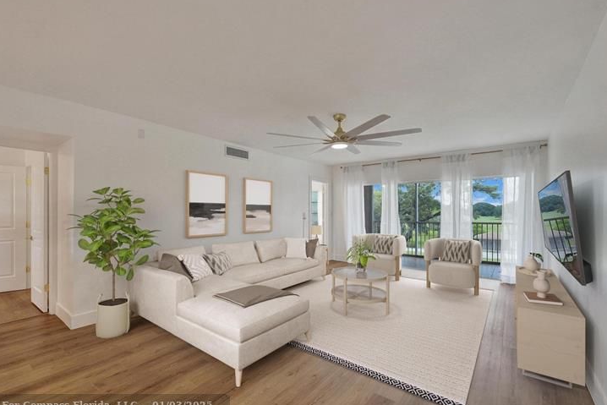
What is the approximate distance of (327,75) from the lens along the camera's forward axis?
103 inches

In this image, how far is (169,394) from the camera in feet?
7.01

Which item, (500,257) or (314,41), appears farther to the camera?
(500,257)

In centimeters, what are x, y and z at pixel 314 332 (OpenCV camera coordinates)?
(11, 144, 319)

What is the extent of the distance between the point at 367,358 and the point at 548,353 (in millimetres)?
1396

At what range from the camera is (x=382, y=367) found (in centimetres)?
253

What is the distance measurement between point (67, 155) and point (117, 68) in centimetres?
160

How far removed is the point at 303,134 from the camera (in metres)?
4.48

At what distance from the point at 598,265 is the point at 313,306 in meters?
2.91

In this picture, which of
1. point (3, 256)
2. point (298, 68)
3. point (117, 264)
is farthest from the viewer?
point (3, 256)

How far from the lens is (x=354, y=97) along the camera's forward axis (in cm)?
311

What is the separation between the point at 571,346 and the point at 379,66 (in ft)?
8.67

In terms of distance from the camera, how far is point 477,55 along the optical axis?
2325 millimetres

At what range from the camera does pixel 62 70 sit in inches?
97.6

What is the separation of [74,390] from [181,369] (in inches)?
30.1

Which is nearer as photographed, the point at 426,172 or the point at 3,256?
the point at 3,256

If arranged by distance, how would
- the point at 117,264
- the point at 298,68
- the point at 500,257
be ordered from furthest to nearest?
the point at 500,257 → the point at 117,264 → the point at 298,68

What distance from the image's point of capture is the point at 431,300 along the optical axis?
4399mm

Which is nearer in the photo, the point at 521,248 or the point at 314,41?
the point at 314,41

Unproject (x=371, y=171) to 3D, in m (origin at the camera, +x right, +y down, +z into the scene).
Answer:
(1.69, -0.78, 7.25)

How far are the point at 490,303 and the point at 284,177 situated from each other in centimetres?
425

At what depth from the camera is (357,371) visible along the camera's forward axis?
2.49m

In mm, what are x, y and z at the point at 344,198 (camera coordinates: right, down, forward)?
(1062, -113, 7595)
